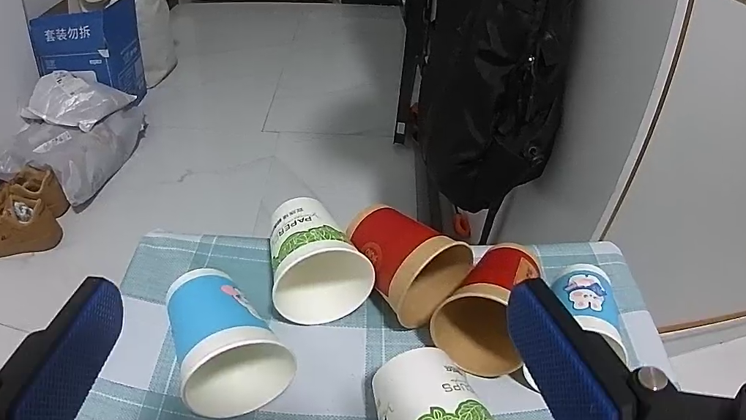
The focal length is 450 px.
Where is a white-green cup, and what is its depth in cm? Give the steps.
Location: (314, 270)
Edges: (270, 263), (367, 258)
Size in pixels = √((367 - 270)² + (263 - 258)²) = 97 px
True size ≈ 6.4 cm
Distance = focal length · true size / size in pixels = 450 · 6.4 / 97 = 29.7 cm
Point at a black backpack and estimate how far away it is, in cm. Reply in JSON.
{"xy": [500, 53], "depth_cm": 47.6}
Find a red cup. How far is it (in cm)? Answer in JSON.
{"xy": [405, 262], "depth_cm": 28.5}
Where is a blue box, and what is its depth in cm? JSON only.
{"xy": [88, 43], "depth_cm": 116.2}
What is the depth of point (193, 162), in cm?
117.0
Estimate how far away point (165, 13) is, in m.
1.466
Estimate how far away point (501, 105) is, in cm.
51.0
